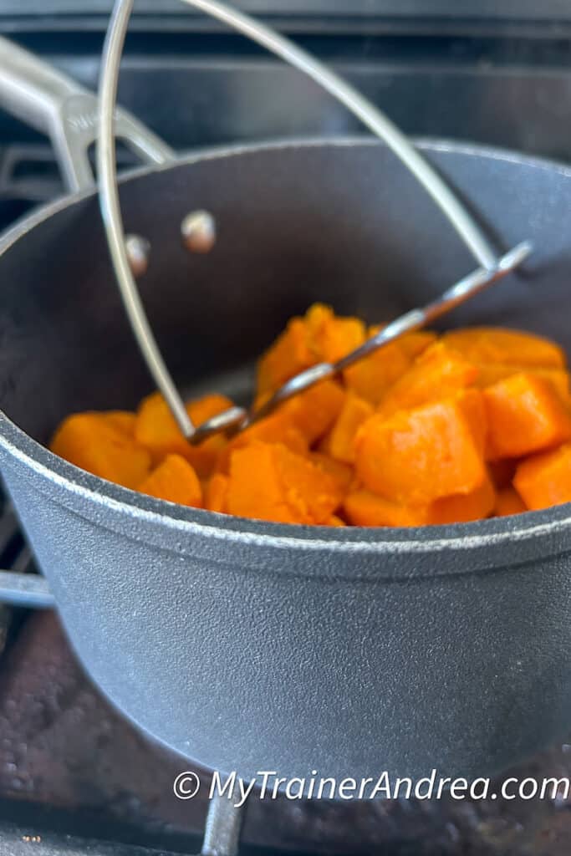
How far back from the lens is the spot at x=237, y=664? approx. 34.0cm
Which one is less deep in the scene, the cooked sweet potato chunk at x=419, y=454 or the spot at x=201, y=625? the spot at x=201, y=625
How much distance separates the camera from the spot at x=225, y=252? approx. 49.4cm
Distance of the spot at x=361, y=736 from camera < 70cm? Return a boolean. true
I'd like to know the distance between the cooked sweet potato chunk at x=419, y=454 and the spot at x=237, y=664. approx. 9.3cm
